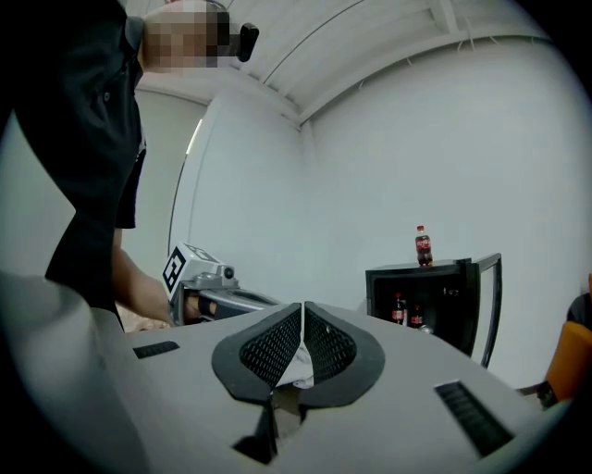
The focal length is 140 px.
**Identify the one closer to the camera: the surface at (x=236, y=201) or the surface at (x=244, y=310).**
The surface at (x=244, y=310).

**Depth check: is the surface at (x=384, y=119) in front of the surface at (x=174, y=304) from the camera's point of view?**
No.

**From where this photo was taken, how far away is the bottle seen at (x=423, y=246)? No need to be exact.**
43 cm.

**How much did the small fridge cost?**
Can't tell from the photo.

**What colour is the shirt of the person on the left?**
The person's shirt is black.

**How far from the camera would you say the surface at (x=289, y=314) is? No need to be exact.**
8 cm.

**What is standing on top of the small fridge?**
A bottle of dark drink with a red label is on top of it.

